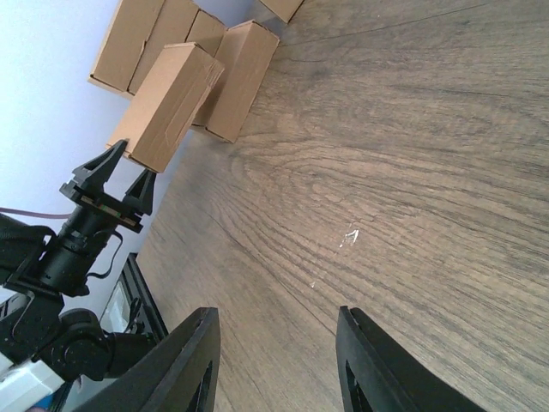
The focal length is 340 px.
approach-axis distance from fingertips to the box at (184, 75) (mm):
412
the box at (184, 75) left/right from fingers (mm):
left by 128
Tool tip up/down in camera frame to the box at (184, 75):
up
